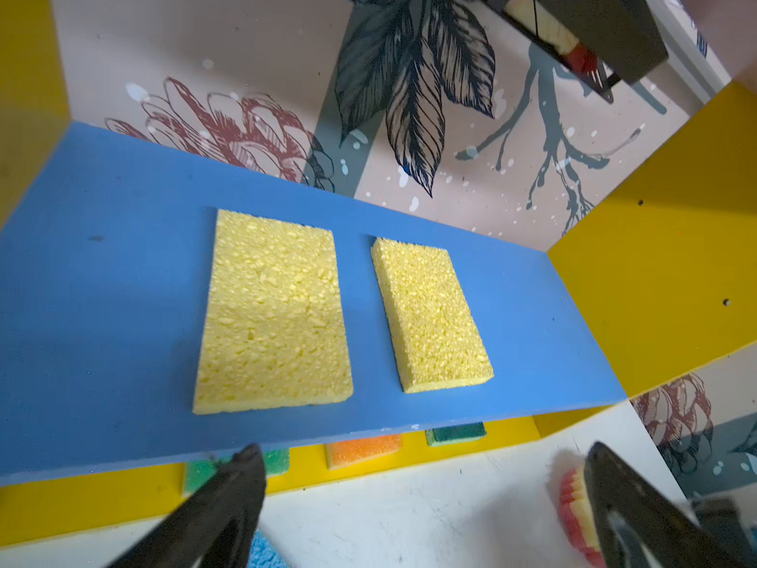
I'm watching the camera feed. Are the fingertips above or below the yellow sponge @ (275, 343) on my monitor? below
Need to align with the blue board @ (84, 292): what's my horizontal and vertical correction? left 16.7 cm, then up 0.6 cm
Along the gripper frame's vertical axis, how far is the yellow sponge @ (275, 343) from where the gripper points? down 2.7 cm
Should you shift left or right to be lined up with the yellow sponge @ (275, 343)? left
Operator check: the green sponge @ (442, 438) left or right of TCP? right
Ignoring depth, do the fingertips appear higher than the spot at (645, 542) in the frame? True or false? true
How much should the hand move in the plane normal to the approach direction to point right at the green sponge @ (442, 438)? right 2.4 cm, then down 21.5 cm
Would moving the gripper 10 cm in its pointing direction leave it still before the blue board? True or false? false
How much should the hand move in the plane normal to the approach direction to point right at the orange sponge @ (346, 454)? left 6.5 cm, then down 17.5 cm
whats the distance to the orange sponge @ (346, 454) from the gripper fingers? 22.7 cm
